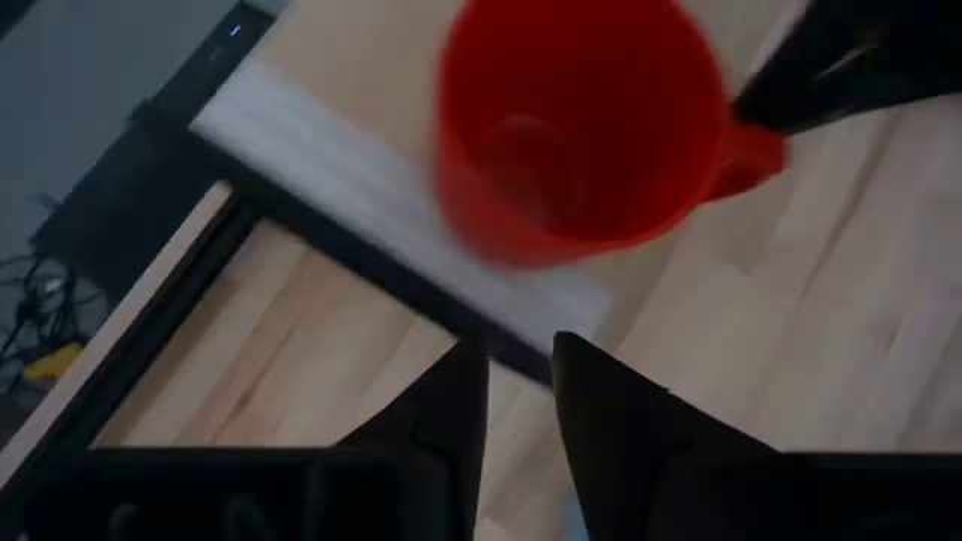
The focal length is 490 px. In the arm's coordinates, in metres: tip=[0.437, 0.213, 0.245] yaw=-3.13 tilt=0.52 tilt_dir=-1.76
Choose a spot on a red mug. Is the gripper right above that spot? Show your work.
Red mug: at (592, 140)
Where the gripper would land: (460, 358)
Gap right in the image ≈ 0.045 m
Gap up in the image ≈ 0.091 m
Image right, in the arm's axes = (cos(yaw), sin(yaw)) = (cos(-3.13), sin(-3.13)) = (-1.000, -0.012)
Image up, in the arm's axes = (-sin(yaw), cos(yaw)) = (0.012, -1.000)
Move = gap right × image right + gap up × image up = 0.045 × (-1.000, -0.012) + 0.091 × (0.012, -1.000) = (-0.044, -0.092) m
Goal = tip + move = (0.437, 0.213) + (-0.044, -0.092) = (0.393, 0.121) m
Distance to move = √((-0.044)² + (-0.092)²) = 0.102 m
Lined up (within 0.02 m)? 0.102 ≥ 0.02, so no
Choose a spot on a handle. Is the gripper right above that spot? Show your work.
Handle: at (756, 145)
Where the gripper would land: (460, 358)
Gap right in the image ≈ 0.083 m
Gap up in the image ≈ 0.069 m
Image right, in the arm's axes = (cos(yaw), sin(yaw)) = (cos(-3.13), sin(-3.13)) = (-1.000, -0.012)
Image up, in the arm's axes = (-sin(yaw), cos(yaw)) = (0.012, -1.000)
Move = gap right × image right + gap up × image up = 0.083 × (-1.000, -0.012) + 0.069 × (0.012, -1.000) = (-0.082, -0.070) m
Goal = tip + move = (0.437, 0.213) + (-0.082, -0.070) = (0.355, 0.143) m
Distance to move = √((-0.082)² + (-0.070)²) = 0.108 m
Lined up (within 0.02 m)? 0.108 ≥ 0.02, so no
